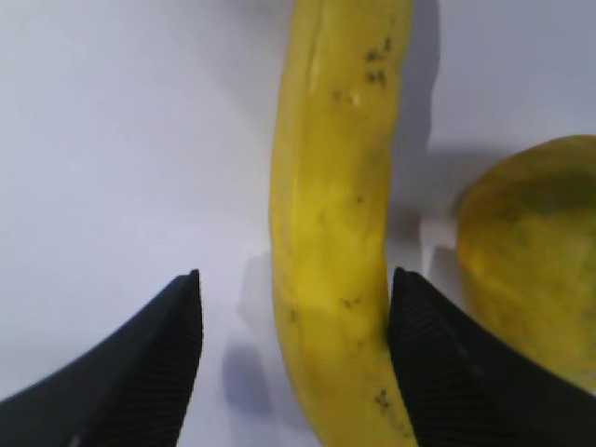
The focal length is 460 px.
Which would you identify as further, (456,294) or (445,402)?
(456,294)

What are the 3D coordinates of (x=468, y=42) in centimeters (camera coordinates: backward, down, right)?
(-17.2, -6.1, 6.3)

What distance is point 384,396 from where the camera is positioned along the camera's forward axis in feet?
0.42

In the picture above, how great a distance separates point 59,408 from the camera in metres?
0.06

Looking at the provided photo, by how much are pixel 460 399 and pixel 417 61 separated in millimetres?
126

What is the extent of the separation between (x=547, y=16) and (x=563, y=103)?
1.34 inches

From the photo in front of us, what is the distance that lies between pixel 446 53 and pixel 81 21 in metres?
0.13

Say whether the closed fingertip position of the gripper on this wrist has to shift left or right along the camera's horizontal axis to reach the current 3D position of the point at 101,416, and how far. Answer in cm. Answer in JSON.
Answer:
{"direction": "left", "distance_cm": 2.5}

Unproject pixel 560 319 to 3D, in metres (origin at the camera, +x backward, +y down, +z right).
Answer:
(-0.119, 0.029, 0.067)

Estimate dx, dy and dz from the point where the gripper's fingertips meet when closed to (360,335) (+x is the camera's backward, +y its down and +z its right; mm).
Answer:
(-4, 10, 18)

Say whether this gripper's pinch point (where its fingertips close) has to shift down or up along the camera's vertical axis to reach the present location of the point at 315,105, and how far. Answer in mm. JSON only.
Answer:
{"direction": "up", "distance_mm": 52}

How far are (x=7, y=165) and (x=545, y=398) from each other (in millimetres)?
155

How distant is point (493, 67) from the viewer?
0.17m

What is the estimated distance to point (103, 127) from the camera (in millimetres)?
150

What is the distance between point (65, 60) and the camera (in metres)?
0.15

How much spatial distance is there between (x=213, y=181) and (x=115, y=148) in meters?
0.03

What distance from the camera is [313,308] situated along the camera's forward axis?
0.12m

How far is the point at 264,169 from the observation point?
0.16 m

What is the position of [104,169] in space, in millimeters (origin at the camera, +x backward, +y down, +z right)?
(-151, -12, -64)

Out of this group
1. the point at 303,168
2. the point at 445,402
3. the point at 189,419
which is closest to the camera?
the point at 445,402

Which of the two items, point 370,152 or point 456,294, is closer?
point 370,152

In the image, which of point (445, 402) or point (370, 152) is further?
point (370, 152)

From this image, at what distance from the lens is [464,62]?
0.17 meters

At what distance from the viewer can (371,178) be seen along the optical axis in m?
0.13

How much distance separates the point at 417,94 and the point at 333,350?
0.323 ft

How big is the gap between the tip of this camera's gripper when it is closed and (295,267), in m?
0.009

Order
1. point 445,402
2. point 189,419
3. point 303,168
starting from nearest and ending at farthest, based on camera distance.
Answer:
point 445,402, point 303,168, point 189,419
